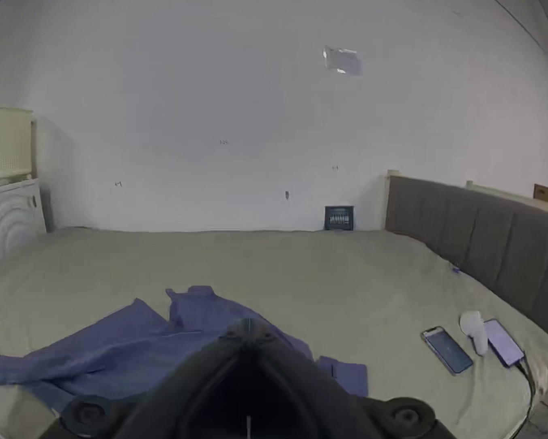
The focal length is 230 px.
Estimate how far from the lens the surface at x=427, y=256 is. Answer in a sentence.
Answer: Looking through the camera, the surface at x=427, y=256 is about 772 mm away.
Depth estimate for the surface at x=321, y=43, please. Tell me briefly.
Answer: The depth of the surface at x=321, y=43 is 1059 mm.
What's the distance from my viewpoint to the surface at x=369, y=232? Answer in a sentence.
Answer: Measured from the camera, the surface at x=369, y=232 is 1185 mm away.
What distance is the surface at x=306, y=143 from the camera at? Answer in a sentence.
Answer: The camera's distance to the surface at x=306, y=143 comes out to 1196 mm.
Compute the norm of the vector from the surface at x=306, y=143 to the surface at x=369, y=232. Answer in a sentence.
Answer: As the crow flies, the surface at x=306, y=143 to the surface at x=369, y=232 is 583 mm.
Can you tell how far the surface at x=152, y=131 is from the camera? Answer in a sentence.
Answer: Judging by eye, the surface at x=152, y=131 is 1079 mm from the camera.
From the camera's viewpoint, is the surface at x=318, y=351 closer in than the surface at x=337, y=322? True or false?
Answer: True
